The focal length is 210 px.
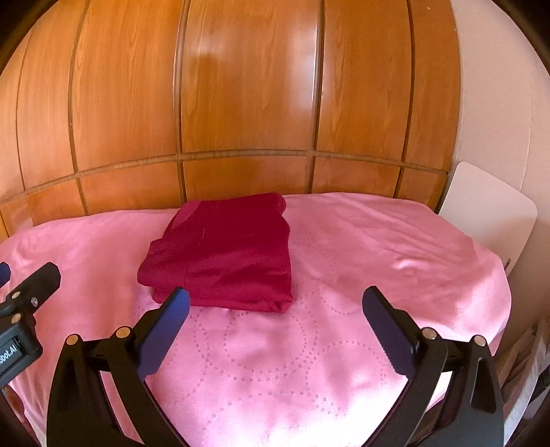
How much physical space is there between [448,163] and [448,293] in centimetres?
68.1

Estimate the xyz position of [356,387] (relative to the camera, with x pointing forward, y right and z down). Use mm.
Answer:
(174, 90, 168)

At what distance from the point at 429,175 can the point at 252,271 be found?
795 millimetres

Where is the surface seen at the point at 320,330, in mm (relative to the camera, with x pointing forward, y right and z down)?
(241, 58, 123)

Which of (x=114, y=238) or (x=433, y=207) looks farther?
(x=433, y=207)

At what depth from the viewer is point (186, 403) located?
15.3 cm

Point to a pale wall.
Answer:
[498,103]

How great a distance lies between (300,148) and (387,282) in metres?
0.409

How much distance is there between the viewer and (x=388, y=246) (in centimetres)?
39.6

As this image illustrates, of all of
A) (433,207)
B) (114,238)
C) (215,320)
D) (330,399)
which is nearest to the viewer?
(330,399)

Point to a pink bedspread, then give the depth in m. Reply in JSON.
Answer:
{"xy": [344, 344], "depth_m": 0.222}

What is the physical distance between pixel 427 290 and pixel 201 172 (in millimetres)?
585

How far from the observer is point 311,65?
0.416 m

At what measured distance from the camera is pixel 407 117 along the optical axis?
52.3 cm

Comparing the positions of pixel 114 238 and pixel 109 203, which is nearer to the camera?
pixel 114 238

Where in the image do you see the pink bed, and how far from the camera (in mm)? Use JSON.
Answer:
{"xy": [378, 258], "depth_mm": 363}

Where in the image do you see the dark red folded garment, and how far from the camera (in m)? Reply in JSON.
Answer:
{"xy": [223, 254], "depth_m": 0.293}

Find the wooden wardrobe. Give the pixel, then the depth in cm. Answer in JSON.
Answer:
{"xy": [241, 86], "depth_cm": 42.9}

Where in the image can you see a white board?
(488, 206)

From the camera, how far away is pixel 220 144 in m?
0.507

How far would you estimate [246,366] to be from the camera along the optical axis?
20.2 cm

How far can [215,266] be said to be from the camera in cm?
28.7

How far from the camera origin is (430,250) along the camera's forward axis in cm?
38.3
